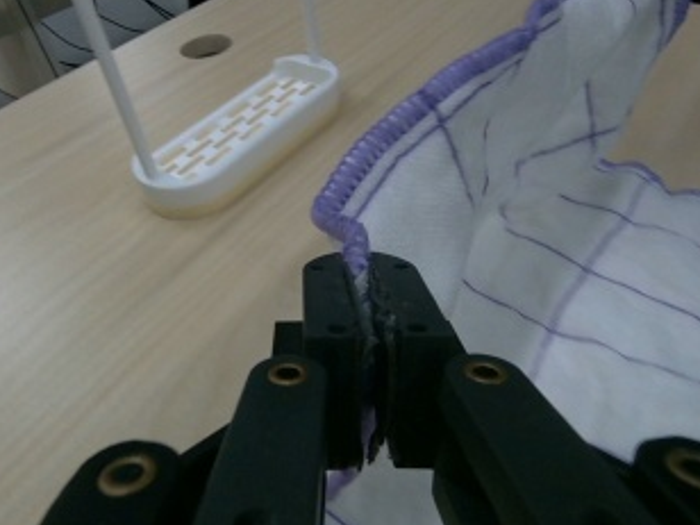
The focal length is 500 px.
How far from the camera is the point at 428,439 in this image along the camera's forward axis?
80 millimetres

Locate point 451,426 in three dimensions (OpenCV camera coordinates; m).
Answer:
(0.013, 0.022, 0.068)

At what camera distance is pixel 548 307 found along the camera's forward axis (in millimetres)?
233

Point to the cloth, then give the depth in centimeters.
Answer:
(605, 269), 24.6 centimeters

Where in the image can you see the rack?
(239, 123)

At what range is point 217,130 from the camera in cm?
33.0

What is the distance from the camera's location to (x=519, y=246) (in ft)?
0.834

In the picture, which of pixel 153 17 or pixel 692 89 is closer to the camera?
pixel 692 89

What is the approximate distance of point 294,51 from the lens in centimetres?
42.9

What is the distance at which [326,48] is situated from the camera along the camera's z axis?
1.407ft

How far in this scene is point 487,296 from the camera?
238 mm

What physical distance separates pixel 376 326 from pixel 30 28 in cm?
169.0

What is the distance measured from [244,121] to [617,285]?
0.803 feet

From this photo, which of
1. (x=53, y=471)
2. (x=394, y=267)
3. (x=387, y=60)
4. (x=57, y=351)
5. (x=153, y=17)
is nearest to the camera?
(x=394, y=267)

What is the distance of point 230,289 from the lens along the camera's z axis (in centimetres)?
25.2

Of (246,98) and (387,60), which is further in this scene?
(387,60)

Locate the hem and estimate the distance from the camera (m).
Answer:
(353, 232), 0.120 m

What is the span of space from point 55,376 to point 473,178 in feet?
0.668

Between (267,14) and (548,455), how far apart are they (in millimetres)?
522

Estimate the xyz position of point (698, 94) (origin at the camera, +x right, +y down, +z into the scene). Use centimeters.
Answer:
(23.5, -11.4, 34.7)
